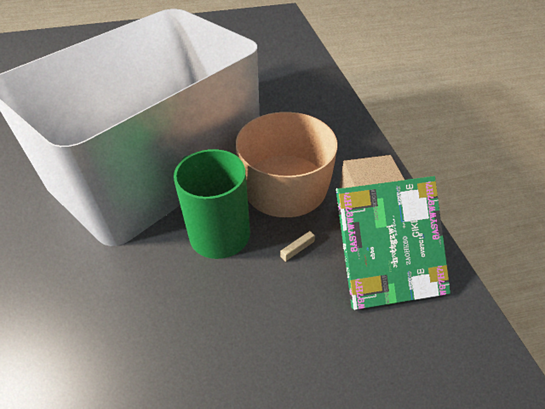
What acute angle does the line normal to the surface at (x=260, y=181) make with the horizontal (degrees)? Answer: 1
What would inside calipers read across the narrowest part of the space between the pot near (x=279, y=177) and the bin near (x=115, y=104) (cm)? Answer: 1.8
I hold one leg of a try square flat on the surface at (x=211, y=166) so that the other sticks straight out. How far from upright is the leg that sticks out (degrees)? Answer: 90
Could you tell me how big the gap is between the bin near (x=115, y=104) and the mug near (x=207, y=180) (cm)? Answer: 0.5
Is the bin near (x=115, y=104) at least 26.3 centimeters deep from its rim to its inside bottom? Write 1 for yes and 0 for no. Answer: 0
